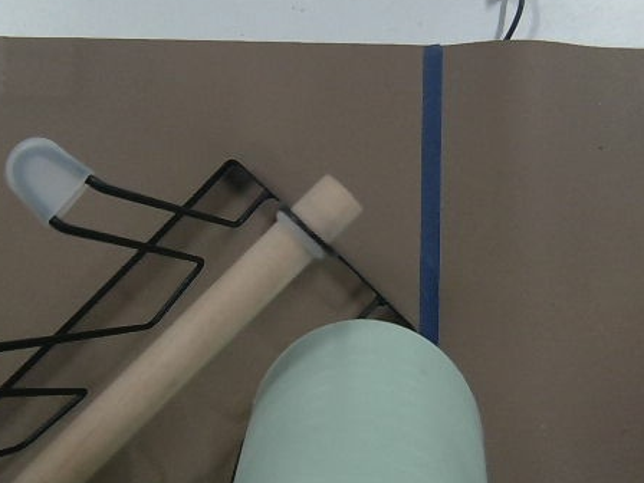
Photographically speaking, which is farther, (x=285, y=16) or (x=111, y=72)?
(x=285, y=16)

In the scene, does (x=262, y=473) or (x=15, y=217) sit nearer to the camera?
(x=262, y=473)

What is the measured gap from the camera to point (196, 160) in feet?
1.160

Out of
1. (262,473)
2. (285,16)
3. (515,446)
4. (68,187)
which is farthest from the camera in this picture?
(285,16)

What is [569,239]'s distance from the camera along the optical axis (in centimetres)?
34.9

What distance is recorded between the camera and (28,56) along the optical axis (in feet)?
1.162

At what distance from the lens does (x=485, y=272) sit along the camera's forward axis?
34.9cm

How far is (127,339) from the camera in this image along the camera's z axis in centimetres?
34.9

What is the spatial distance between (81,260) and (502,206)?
0.223 meters

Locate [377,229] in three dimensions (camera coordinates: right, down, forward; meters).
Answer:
(0.029, -0.006, 0.351)

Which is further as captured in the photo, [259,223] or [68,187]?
[259,223]

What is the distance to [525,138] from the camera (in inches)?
13.80

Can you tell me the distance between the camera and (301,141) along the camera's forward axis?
353 millimetres

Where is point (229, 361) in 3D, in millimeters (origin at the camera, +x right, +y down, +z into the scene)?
(-48, 62, 348)

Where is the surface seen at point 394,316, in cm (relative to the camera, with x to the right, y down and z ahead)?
(3.7, 3.9, 34.9)

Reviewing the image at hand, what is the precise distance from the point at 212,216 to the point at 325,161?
67 millimetres

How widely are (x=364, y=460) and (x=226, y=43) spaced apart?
0.875 ft

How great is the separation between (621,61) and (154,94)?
0.248 metres

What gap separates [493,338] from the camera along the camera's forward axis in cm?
34.8

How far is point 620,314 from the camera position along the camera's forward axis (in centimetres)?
34.8

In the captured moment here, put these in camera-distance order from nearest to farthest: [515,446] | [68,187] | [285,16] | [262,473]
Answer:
[262,473]
[68,187]
[515,446]
[285,16]

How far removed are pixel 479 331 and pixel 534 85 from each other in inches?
5.17

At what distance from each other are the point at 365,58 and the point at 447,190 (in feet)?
0.271
